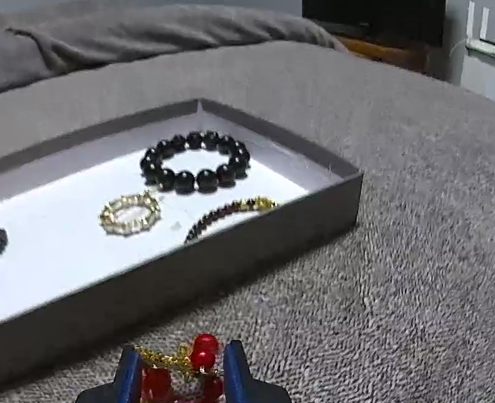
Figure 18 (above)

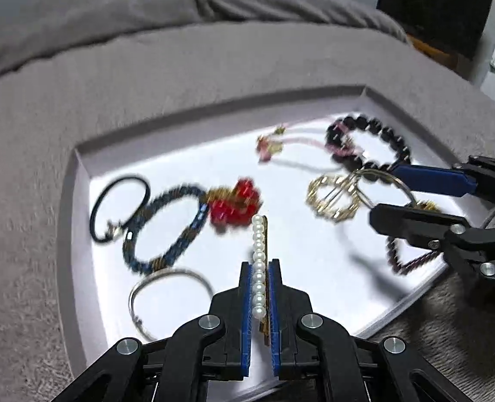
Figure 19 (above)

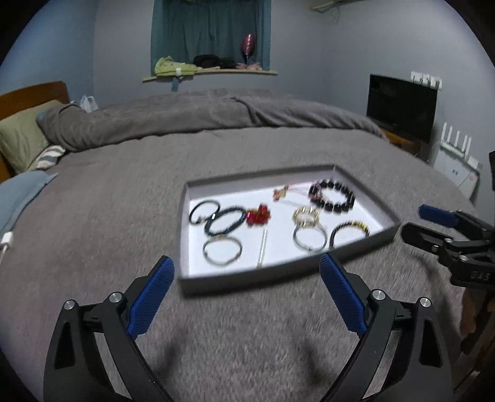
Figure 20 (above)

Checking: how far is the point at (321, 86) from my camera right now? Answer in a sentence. The point at (321, 86) lies at roughly 212.4 centimetres from the camera.
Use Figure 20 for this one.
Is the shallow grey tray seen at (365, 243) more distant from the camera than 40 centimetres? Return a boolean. false
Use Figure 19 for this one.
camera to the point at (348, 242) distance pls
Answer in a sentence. The estimated depth of the point at (348, 242) from the camera is 16.2 centimetres.
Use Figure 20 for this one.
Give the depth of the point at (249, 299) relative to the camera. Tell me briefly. The scene depth at the point at (249, 299) is 16.8 centimetres.
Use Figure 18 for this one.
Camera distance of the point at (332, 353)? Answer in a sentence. The estimated depth of the point at (332, 353) from the camera is 15.0 centimetres.
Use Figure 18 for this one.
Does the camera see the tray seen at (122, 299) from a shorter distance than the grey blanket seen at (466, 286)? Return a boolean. true
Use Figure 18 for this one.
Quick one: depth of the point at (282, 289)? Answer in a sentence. The point at (282, 289) appears at a camera distance of 18.6 centimetres.
